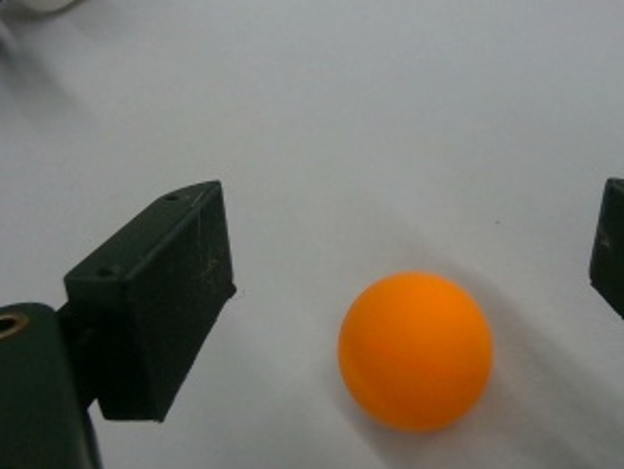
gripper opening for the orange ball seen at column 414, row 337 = 4 centimetres
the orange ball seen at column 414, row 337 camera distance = 11 centimetres
